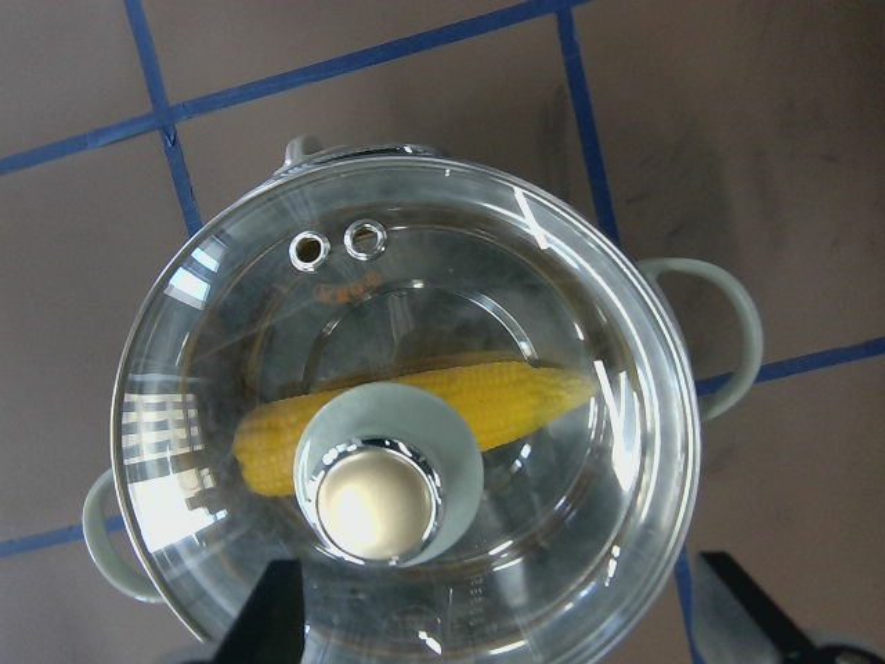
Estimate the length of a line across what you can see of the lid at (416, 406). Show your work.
Real size ~ 23.5 cm
Opposite edges: (113, 408), (694, 405)
Size in pixels = sqrt((694 - 113)**2 + (408 - 405)**2) = 581 px
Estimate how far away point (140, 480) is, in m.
0.273
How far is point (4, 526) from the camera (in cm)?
42.5
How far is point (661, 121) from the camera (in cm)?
36.5
